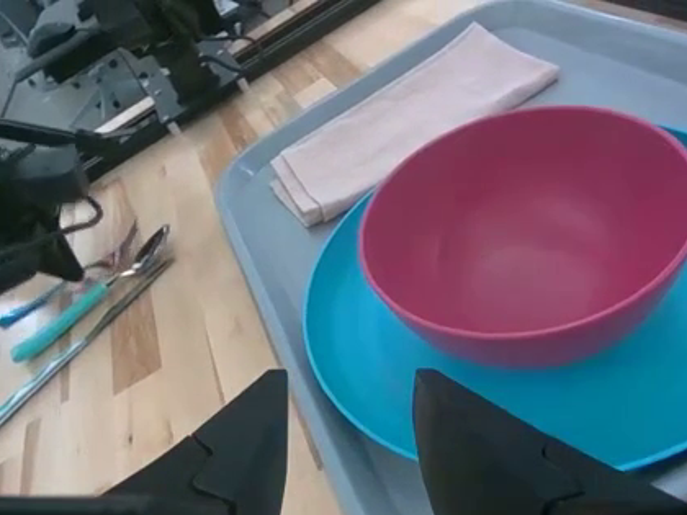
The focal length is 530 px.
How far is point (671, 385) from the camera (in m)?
0.235
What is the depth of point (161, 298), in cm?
47.2
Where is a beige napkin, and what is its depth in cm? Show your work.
Location: (478, 79)
Edges: (286, 203), (515, 51)
Size in the image = sqrt((515 - 286)^2 + (203 - 51)^2) = 275 px
Real size: about 24.0 cm
Distance from the camera = focal length * real size / size in the image = 530 * 24.0 / 275 = 46.3 cm
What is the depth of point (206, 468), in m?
0.064
